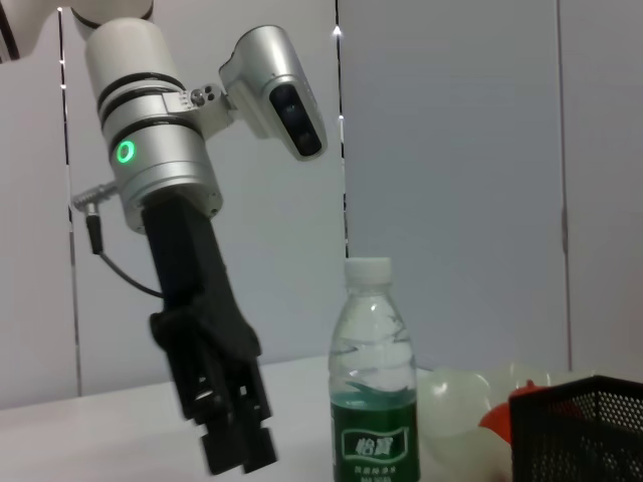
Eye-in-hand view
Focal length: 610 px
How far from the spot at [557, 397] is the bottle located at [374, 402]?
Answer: Going straight from the bottle located at [374, 402] to the spot at [557, 397] covers 4.5 in.
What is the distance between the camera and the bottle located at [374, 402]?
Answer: Seen from the camera, the bottle located at [374, 402] lies at a depth of 15.3 in.
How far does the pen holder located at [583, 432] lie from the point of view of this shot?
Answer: The distance between the lens and the pen holder located at [583, 432] is 10.7 in.
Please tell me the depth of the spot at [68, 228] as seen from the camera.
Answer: The z-distance from the camera to the spot at [68, 228] is 31.3 in.
